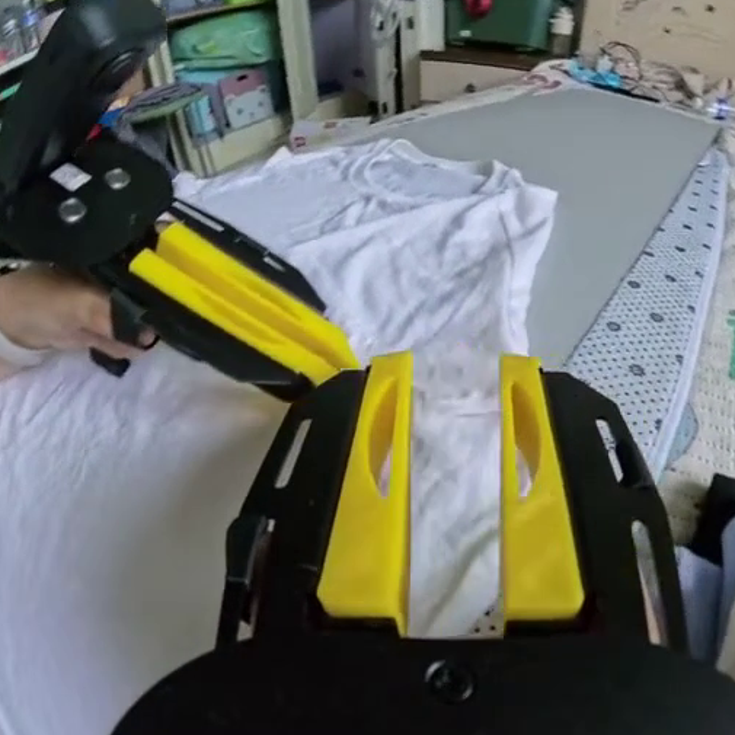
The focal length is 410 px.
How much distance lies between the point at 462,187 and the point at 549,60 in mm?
1683

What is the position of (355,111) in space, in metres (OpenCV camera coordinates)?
(-0.153, -1.767, 2.575)

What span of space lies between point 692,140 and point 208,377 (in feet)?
3.50

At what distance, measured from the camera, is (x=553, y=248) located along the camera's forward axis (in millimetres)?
364

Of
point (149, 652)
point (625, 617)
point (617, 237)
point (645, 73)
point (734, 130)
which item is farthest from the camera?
point (645, 73)

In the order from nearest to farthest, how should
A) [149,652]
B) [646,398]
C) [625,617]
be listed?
[625,617]
[149,652]
[646,398]

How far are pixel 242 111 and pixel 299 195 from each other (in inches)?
86.58

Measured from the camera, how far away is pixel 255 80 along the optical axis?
81.90 inches

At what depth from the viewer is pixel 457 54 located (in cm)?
157.2

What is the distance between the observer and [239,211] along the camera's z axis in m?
0.49

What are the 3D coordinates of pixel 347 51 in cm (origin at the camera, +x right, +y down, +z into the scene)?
(-25.0, -217.0, 240.0)

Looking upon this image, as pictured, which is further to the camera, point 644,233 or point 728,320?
point 644,233

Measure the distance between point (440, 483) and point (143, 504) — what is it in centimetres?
18.0

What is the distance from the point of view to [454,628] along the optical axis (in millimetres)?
172

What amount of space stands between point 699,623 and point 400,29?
7.725 ft

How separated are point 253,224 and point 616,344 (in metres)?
0.40

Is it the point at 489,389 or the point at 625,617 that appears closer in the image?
the point at 625,617

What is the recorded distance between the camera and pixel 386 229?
40.2 centimetres

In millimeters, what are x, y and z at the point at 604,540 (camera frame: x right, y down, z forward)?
(41, 31, 61)

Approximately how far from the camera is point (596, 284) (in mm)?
320

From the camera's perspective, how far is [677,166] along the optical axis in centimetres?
52.9

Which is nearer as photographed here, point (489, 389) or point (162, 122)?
point (489, 389)

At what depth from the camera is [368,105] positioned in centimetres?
256.7
